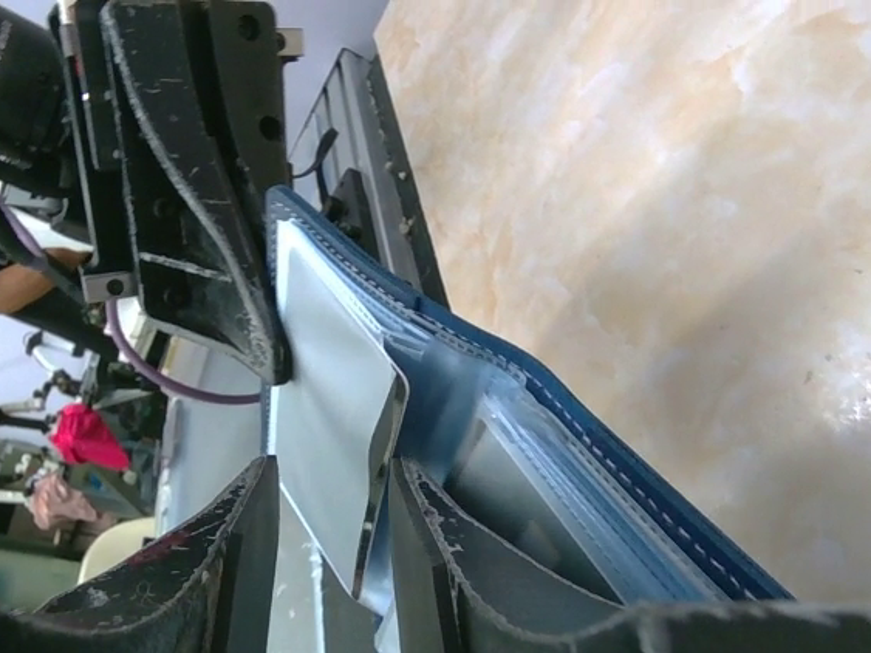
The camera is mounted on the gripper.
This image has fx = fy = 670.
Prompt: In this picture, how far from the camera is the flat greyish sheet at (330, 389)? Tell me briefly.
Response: 163 millimeters from the camera.

